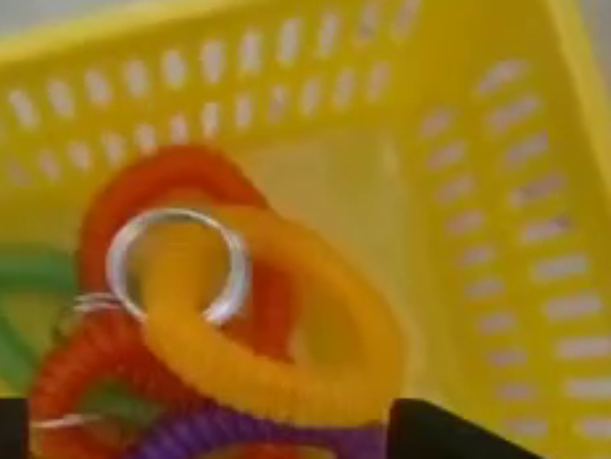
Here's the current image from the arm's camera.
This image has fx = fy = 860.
<question>depth check: the surface at 575,127 vs the surface at 348,222, which is farther</question>
<answer>surface at 348,222</answer>
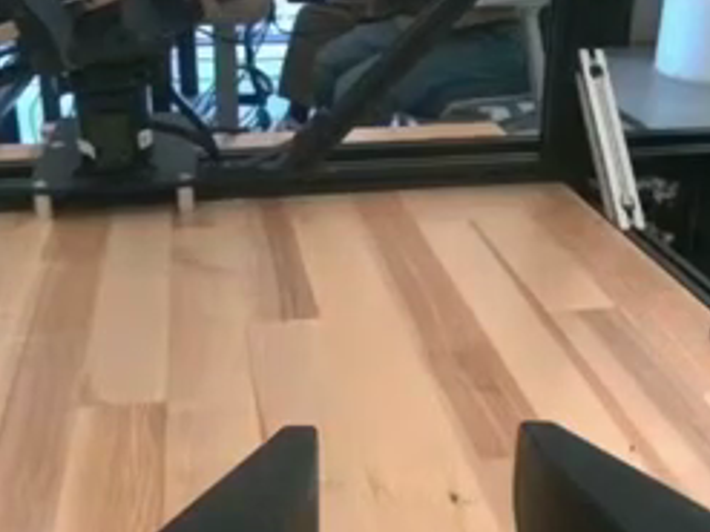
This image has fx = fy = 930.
<question>depth check: the surface at 314,381 vs the surface at 676,142, which is farther</question>
<answer>surface at 676,142</answer>
